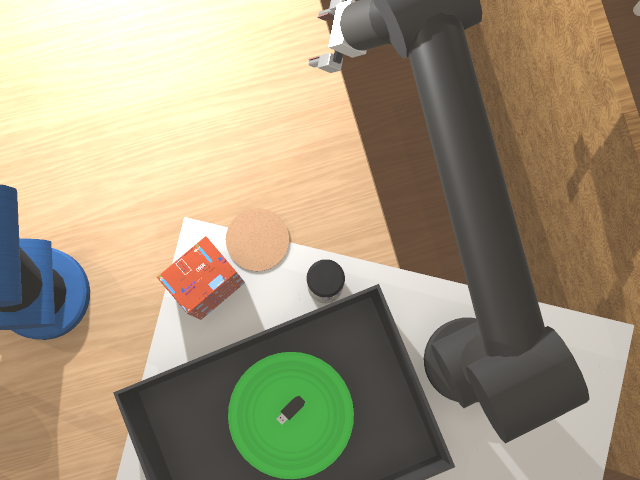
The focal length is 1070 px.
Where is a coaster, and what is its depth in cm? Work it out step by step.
Position in the image: (257, 239)
Edges: (226, 239), (288, 239)
Size in the image = 288 - 226 = 62 px
True size ≈ 9.3 cm
Distance = focal length · true size / size in the image = 1070 · 9.3 / 62 = 160.5 cm
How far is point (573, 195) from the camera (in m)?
1.844
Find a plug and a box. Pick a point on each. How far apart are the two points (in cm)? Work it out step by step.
Plug: at (291, 409), depth ≈ 156.7 cm
Box: at (201, 279), depth ≈ 143.6 cm
Difference across the image ≈ 22.7 cm
Depth difference = 156.7 - 143.6 = 13.1 cm
Straight-line distance = √(difference across the image² + depth difference²) = √(22.7² + 13.1²) = 26.2 cm
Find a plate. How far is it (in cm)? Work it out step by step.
Position in the image: (299, 434)
Edges: (228, 415), (353, 415)
Size in the image = 353 - 228 = 125 px
True size ≈ 18.1 cm
Distance = focal length · true size / size in the image = 1070 · 18.1 / 125 = 154.9 cm
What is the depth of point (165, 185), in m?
1.624
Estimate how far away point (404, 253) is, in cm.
248.2
